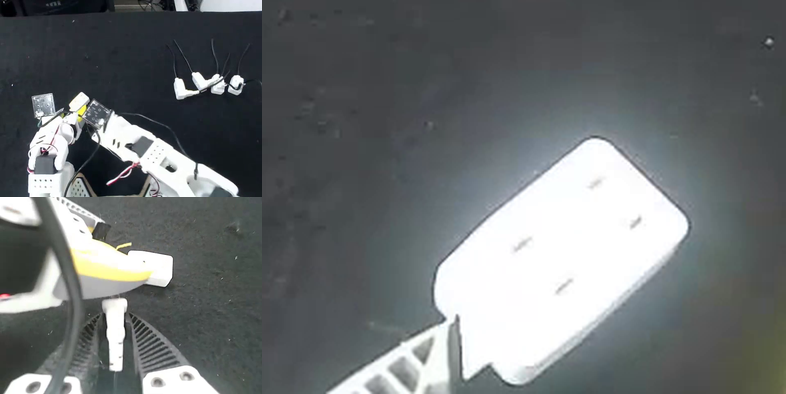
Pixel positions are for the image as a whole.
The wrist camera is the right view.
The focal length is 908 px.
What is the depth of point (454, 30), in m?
0.231
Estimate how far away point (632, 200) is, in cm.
18.8
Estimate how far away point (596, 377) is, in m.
0.195
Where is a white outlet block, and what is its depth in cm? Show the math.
Position in the image: (560, 254)
Opposite edges: (498, 211), (598, 322)
Size in the image = sqrt((598 - 498)^2 + (322 - 211)^2) = 149 px
True size: about 3.1 cm
Distance from the camera = focal length * true size / size in the image = 908 * 3.1 / 149 = 18.9 cm
